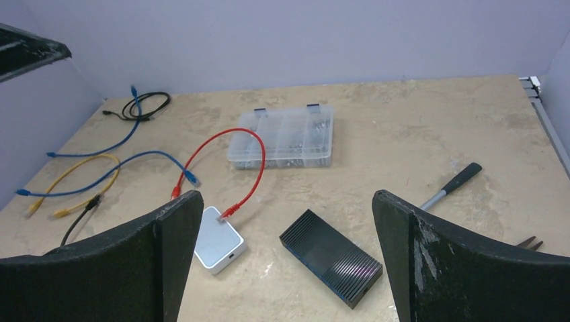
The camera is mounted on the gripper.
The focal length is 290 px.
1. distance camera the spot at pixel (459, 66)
62.1 centimetres
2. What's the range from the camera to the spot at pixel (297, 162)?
54.8 centimetres
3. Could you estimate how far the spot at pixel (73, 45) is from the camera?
79.6 centimetres
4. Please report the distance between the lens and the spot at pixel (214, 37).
68.9 centimetres
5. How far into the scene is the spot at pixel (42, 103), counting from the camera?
77.1 centimetres
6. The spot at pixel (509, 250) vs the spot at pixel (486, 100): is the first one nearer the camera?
yes
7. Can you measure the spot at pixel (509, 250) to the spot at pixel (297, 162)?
47.9 centimetres
